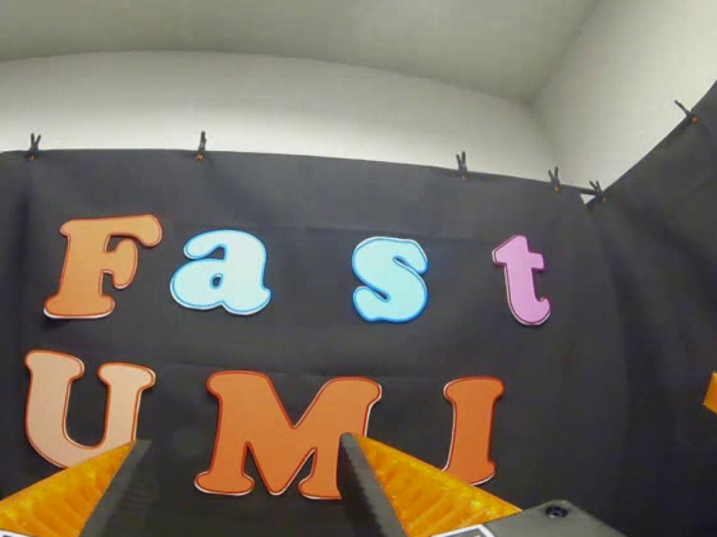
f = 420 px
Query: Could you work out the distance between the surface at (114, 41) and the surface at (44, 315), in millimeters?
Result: 2077 millimeters
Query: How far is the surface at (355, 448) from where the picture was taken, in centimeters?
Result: 14.1 centimeters
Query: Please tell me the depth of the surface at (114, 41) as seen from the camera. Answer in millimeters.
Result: 1740 millimeters
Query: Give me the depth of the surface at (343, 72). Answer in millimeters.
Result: 2097 millimeters
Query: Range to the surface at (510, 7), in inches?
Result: 71.5 inches
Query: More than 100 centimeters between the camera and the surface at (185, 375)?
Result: no
